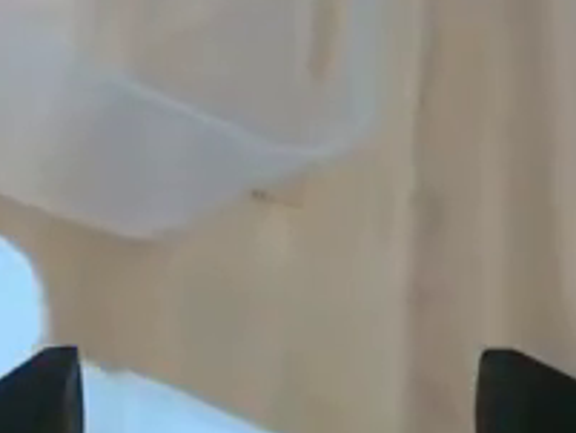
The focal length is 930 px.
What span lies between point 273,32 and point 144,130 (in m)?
0.121

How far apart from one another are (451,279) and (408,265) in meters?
0.019

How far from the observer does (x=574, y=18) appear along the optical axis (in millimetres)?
432

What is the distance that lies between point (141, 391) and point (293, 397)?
0.246ft

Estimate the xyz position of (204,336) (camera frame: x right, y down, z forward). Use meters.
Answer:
(-0.025, 0.036, 0.277)

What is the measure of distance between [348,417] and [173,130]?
0.389ft

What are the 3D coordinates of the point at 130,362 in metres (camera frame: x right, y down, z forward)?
(-0.045, 0.042, 0.260)

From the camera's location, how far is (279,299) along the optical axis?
296 millimetres

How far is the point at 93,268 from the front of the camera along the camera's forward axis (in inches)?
10.42

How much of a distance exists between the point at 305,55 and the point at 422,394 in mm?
126

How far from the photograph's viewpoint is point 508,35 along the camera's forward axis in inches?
15.87

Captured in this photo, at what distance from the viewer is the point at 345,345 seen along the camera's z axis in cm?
30.4

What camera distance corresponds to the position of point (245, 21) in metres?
0.330

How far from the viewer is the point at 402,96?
1.173ft

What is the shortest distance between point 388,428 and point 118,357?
9.5 cm

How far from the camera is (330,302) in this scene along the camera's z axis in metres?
0.307

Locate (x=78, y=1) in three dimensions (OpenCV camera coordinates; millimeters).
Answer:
(-68, -69, 295)

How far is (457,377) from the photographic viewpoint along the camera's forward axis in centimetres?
32.4
